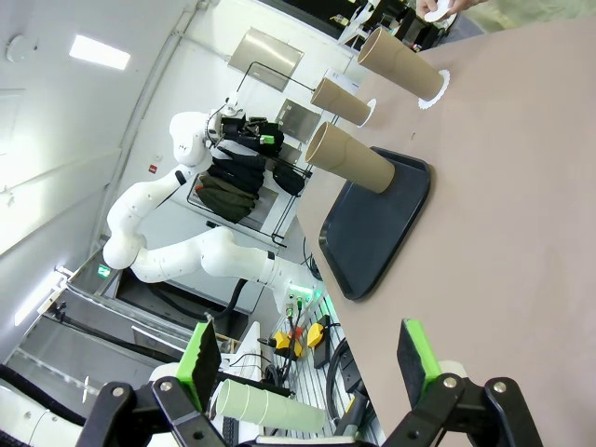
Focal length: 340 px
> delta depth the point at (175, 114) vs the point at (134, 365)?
approximately 3.1 ft
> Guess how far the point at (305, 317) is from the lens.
approximately 3.5 ft
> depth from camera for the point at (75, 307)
approximately 10.3 ft
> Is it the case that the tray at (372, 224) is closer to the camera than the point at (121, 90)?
yes
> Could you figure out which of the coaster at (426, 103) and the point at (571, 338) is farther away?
the coaster at (426, 103)
